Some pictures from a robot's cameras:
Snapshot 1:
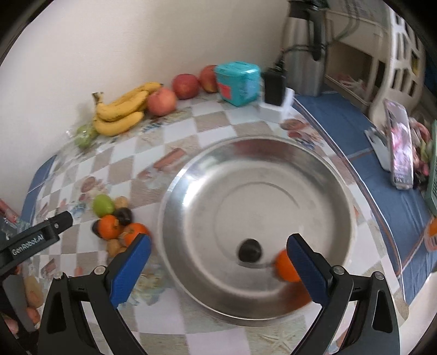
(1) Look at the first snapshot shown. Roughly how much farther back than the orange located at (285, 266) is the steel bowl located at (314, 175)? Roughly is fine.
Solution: That's about 6 centimeters.
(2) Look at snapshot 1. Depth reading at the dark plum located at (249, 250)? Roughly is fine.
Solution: Depth: 16 centimeters.
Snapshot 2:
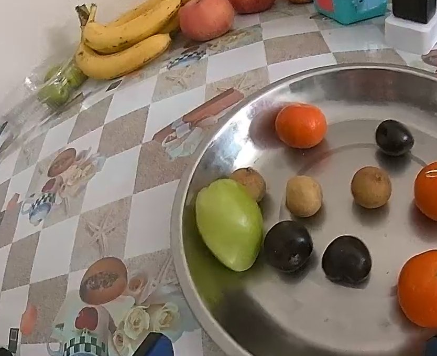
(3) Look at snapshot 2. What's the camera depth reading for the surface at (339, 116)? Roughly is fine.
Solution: Roughly 24 centimeters.
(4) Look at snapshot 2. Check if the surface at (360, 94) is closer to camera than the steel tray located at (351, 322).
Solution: no
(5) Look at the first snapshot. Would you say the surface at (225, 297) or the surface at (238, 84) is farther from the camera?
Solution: Looks like the surface at (238, 84).
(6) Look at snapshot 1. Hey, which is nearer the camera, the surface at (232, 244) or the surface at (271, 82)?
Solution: the surface at (232, 244)
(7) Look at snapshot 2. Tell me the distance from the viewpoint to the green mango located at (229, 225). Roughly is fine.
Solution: The camera is 18 centimeters from the green mango located at (229, 225).
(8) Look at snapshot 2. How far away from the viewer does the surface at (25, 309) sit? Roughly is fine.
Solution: It's about 26 centimeters away.
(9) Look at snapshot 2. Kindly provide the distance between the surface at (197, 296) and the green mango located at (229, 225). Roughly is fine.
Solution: Somewhere around 4 centimeters.
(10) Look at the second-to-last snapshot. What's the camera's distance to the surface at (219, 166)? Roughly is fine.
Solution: Depth: 24 centimeters.
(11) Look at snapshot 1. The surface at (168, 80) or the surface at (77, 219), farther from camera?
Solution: The surface at (168, 80) is the farther one.
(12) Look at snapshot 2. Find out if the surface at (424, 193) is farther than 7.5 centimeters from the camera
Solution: yes
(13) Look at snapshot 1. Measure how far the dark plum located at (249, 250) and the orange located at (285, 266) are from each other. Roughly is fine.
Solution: Approximately 4 centimeters.
